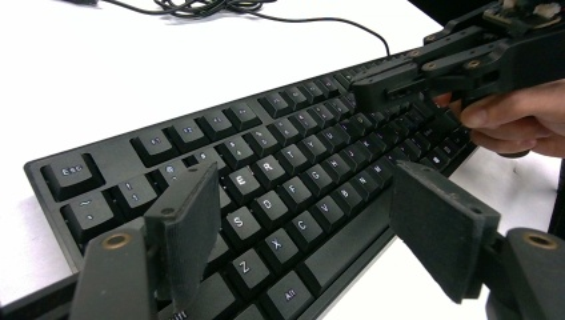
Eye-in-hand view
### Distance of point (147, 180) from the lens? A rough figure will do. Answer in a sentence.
Looking through the camera, point (147, 180) is about 14 centimeters away.

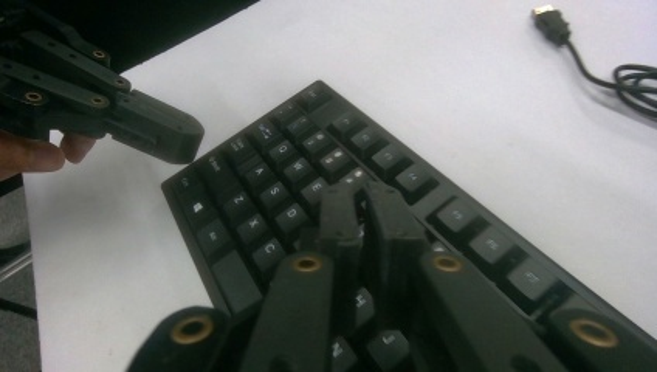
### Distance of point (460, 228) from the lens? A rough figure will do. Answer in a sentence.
Looking through the camera, point (460, 228) is about 15 centimeters away.

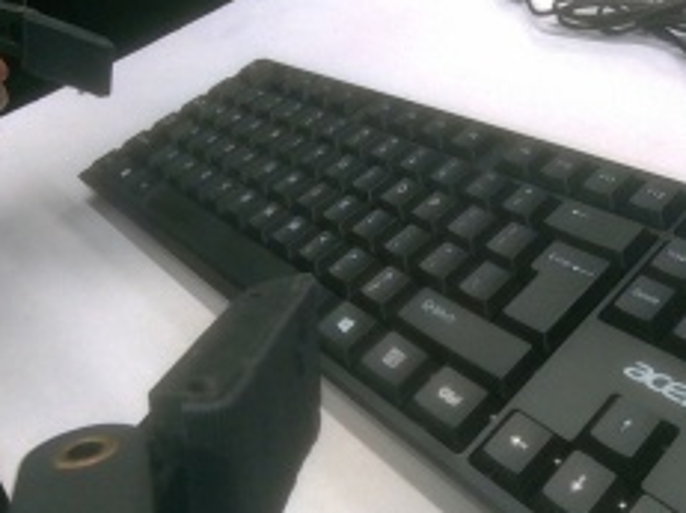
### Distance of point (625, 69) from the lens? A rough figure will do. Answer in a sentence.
Looking through the camera, point (625, 69) is about 31 centimeters away.

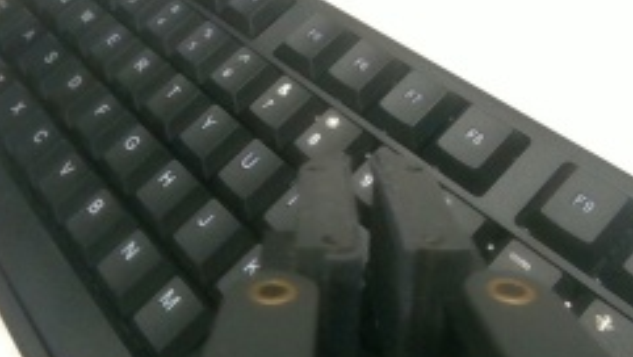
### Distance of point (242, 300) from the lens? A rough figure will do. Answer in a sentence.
Looking through the camera, point (242, 300) is about 7 centimeters away.

